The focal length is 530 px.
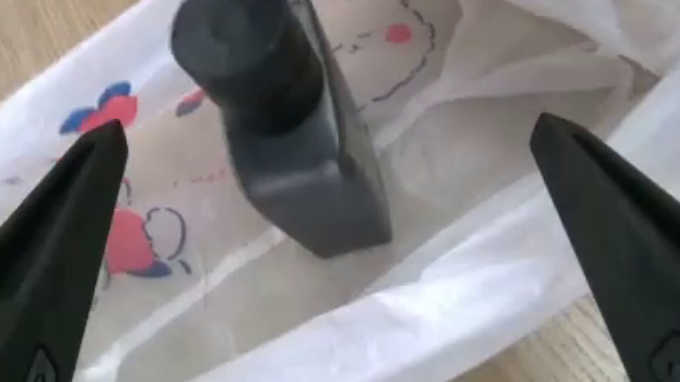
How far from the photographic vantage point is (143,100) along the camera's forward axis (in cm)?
18.4

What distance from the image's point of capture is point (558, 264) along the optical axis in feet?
0.440

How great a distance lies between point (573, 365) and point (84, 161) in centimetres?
18.5

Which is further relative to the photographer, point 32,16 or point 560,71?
point 32,16

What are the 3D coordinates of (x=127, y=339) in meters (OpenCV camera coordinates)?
(-0.095, 0.066, 0.229)

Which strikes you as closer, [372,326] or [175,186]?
[372,326]

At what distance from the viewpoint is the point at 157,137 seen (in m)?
0.262

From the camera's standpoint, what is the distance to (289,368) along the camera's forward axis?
140 millimetres

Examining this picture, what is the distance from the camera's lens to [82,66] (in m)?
0.173

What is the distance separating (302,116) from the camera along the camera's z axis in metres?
0.140

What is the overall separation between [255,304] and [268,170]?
9.9 centimetres

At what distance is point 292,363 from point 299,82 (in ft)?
0.240

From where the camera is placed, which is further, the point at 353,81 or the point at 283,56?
the point at 353,81

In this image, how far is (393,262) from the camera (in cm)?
21.6

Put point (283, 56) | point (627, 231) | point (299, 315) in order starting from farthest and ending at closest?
point (299, 315), point (283, 56), point (627, 231)

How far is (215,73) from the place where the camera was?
11.8 centimetres

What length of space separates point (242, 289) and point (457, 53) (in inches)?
5.61

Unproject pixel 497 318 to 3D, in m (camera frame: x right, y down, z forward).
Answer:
(0.039, 0.032, 0.139)

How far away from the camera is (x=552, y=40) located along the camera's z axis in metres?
0.230

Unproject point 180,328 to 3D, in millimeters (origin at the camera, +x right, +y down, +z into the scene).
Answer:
(-71, 60, 229)

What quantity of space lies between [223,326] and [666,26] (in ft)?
0.626

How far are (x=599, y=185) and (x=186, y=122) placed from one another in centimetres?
20.5

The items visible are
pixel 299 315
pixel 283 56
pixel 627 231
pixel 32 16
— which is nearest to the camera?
pixel 627 231
